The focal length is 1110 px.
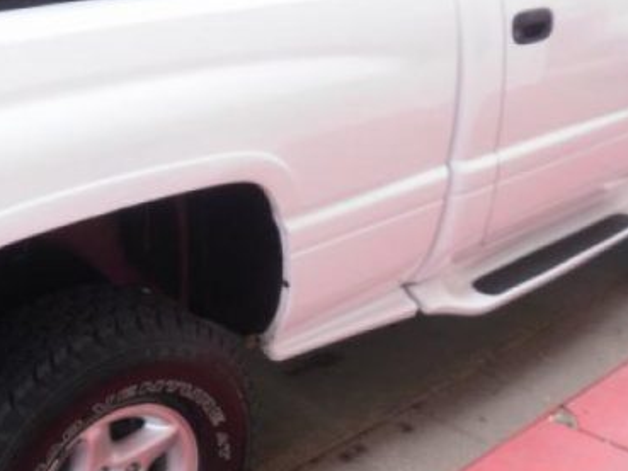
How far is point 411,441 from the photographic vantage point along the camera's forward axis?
3.16 metres

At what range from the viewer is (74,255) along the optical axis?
2.31 meters

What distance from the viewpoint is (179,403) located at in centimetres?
225

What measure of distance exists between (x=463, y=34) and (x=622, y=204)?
1360 mm

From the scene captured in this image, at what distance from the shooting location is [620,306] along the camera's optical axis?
410 centimetres

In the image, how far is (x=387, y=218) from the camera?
2.54 m

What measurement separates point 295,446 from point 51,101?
1573 mm

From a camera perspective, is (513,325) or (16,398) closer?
(16,398)

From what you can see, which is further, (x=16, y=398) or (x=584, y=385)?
(x=584, y=385)

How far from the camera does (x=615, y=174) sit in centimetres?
340

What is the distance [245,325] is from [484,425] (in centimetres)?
101

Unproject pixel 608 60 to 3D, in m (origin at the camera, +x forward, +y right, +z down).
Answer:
(3.03, 0.79, -0.47)

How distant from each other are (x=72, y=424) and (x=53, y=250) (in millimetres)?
406

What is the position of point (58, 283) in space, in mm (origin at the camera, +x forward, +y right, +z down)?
(2312, -538, 101)

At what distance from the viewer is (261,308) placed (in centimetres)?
250

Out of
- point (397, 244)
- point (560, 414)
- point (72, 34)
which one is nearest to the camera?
point (72, 34)

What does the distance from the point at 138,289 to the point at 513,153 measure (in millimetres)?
1099

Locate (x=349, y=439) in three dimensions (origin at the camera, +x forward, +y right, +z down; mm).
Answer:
(3154, 102, 585)

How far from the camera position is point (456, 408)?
3.34 m

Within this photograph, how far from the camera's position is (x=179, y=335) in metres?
2.18

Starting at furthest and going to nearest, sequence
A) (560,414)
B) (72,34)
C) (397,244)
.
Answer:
(560,414)
(397,244)
(72,34)

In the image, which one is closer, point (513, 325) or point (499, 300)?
point (499, 300)

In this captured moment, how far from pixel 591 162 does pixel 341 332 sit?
1.01 meters
